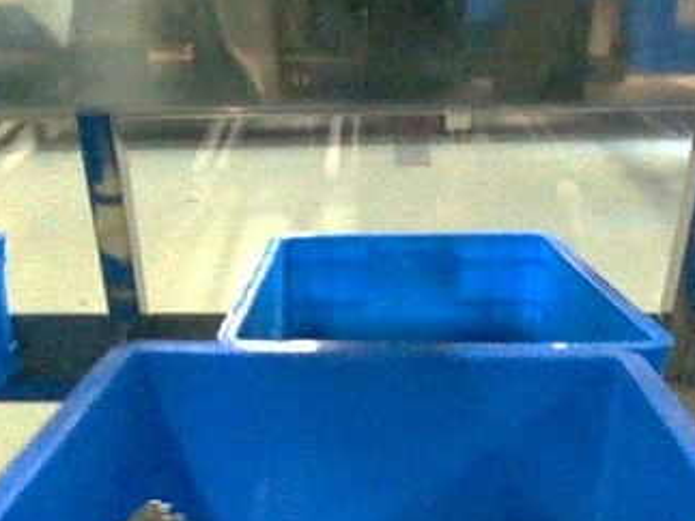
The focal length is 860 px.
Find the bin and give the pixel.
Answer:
(334, 453)

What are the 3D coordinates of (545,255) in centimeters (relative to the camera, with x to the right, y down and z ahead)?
(22.4, -0.5, 99.0)

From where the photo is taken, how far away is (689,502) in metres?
0.424

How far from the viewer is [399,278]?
1019 mm

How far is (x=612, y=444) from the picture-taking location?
563 mm

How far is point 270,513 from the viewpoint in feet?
2.000

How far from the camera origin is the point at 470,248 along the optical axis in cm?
101.5

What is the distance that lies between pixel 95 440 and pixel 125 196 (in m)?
0.503

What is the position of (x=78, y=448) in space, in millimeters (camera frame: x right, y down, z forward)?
(-149, 104, 471)

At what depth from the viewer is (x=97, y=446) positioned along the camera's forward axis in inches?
19.54

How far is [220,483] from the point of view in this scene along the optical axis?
1.989 feet

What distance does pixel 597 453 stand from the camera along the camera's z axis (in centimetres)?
57.8
